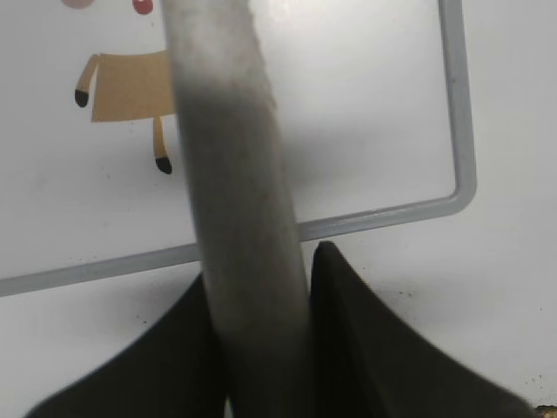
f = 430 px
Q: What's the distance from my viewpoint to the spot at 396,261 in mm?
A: 186 mm
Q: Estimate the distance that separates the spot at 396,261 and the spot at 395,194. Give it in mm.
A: 33 mm
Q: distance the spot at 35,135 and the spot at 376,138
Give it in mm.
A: 134 mm
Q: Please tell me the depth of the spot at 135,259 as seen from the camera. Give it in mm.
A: 184 mm
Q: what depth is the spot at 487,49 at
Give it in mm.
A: 159 mm
